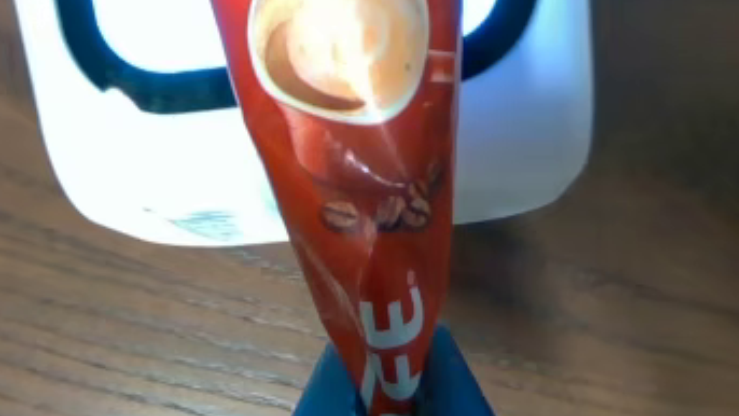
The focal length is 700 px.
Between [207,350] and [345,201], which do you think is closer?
[345,201]

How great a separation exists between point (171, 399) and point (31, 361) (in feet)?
0.120

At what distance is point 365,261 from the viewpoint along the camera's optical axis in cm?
7.0

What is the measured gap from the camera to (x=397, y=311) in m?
0.071

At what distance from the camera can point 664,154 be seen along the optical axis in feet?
0.551

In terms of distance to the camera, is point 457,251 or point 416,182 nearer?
point 416,182

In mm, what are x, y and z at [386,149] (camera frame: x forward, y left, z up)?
(66, -2, 6)

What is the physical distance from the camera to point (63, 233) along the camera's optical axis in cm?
17.7

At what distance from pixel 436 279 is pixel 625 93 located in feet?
0.379

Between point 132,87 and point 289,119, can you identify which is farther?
point 132,87

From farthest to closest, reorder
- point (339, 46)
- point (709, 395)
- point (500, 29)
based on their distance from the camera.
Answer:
point (709, 395) → point (500, 29) → point (339, 46)

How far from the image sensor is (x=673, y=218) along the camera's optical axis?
0.551 ft

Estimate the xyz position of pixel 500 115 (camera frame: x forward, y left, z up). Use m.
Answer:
(0.100, -0.019, 0.014)

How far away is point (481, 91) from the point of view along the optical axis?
0.099 m

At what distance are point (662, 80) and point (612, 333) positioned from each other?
0.062 m

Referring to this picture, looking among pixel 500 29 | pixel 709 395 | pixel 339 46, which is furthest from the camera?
pixel 709 395

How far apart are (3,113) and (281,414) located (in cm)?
10.4

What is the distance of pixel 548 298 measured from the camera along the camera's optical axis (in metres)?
0.170

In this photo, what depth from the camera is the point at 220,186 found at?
0.110m

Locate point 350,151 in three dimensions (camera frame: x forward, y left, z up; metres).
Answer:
(0.066, 0.002, 0.005)

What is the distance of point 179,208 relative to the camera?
113 millimetres

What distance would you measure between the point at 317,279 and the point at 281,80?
0.068 ft

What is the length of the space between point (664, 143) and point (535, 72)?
0.275 ft
